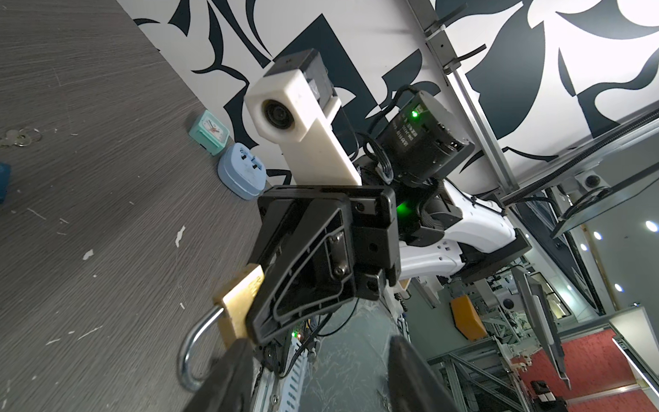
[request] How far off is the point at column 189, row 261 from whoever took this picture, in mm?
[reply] The distance between the lens and the point at column 189, row 261 is 388 millimetres.
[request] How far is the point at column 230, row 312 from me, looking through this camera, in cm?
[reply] The point at column 230, row 312 lies at roughly 12.6 centimetres from the camera.
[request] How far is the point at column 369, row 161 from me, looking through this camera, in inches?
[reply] Along the camera's viewing axis, the point at column 369, row 161 is 10.1 inches out.
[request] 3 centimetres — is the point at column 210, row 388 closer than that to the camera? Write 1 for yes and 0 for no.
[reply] 0
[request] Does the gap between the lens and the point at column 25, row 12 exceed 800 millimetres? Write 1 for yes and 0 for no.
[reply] 0
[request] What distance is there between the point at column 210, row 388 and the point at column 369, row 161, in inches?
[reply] Taking depth into account, the point at column 210, row 388 and the point at column 369, row 161 are 8.4 inches apart.
